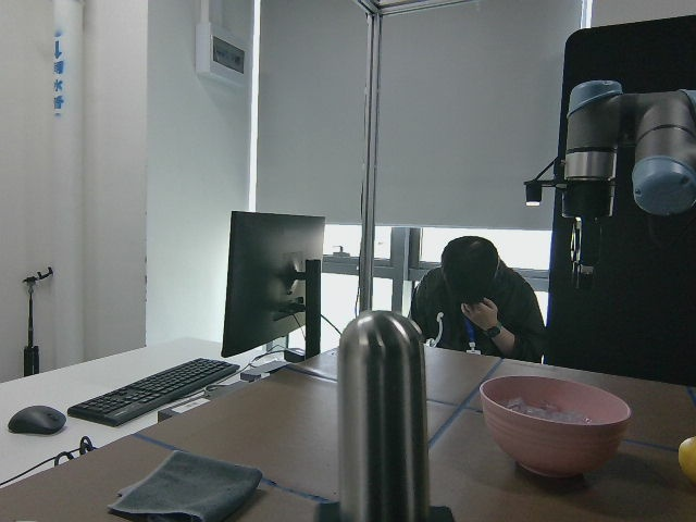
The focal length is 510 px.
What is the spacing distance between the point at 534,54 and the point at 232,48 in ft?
4.869

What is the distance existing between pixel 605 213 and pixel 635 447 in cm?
36.6

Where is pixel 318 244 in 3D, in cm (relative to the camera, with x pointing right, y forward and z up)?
(-8.9, 147.8, 5.8)

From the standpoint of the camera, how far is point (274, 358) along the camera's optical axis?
5.044 feet

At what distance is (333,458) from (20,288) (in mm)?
2417

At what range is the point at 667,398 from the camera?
1016mm

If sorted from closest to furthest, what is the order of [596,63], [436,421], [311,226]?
1. [436,421]
2. [311,226]
3. [596,63]

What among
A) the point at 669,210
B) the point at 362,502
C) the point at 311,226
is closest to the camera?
the point at 362,502

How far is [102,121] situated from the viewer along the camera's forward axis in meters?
2.319

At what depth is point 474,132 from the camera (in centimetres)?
236.9

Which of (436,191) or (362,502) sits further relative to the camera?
(436,191)

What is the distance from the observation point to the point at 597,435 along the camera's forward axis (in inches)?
24.34

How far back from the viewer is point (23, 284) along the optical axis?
251.9 cm

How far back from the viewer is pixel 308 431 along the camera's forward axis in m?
0.800

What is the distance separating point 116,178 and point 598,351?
7.317 feet

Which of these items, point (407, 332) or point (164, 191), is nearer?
point (407, 332)

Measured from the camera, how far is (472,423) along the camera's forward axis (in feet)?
2.796

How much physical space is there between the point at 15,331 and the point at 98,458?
2259 millimetres

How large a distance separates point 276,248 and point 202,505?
75.0 centimetres

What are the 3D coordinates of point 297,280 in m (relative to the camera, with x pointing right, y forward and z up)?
(-0.138, 1.363, -0.043)

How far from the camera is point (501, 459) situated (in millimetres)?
728

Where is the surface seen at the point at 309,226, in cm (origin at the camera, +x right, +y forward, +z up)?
(-10.9, 141.1, 10.4)

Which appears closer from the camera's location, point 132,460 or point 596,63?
point 132,460
